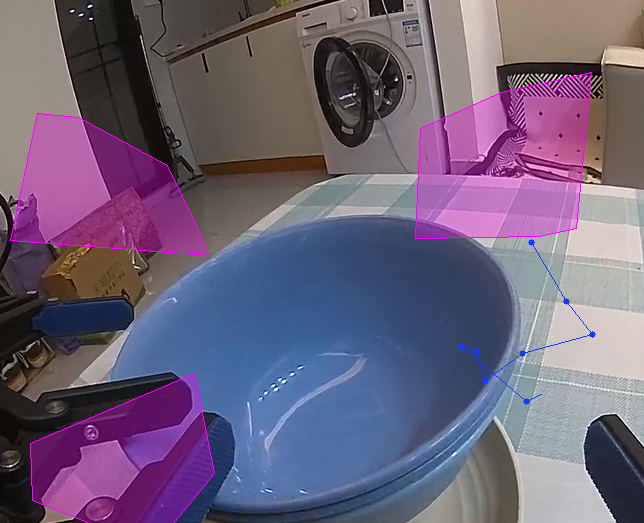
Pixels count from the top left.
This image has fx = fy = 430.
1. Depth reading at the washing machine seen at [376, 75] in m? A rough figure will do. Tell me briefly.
The washing machine seen at [376, 75] sits about 1.5 m away.
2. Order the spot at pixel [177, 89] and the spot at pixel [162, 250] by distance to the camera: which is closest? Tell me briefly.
I'd say the spot at pixel [162, 250].
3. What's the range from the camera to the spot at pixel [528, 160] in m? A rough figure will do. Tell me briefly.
That's 1.6 m.
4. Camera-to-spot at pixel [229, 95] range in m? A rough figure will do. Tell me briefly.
Approximately 2.2 m.
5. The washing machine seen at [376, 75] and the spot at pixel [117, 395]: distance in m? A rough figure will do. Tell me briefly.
The distance is about 1.6 m.
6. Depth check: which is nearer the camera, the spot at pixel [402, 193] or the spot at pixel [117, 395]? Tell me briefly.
the spot at pixel [117, 395]
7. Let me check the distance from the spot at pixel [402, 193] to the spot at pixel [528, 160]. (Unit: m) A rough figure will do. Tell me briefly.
That's roughly 1.4 m.
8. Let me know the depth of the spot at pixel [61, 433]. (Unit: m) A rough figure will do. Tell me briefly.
Its depth is about 0.1 m.
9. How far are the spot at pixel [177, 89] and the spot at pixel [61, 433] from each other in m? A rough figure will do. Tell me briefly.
Roughly 2.7 m.
